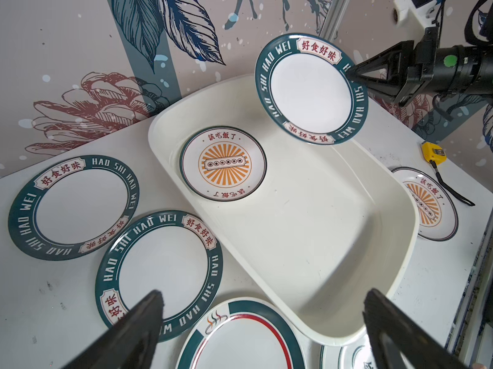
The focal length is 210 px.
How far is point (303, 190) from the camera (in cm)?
45.8
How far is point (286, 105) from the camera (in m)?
0.301
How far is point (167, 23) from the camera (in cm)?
40.4
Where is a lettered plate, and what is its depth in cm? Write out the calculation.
Position in the image: (165, 255)
Edges: (103, 257), (217, 289)
Span in pixels = sqrt((217 - 103)^2 + (289 - 257)^2) = 118 px
True span ≈ 17.9 cm
Depth = focal length * true span / span in pixels = 210 * 17.9 / 118 = 31.9 cm
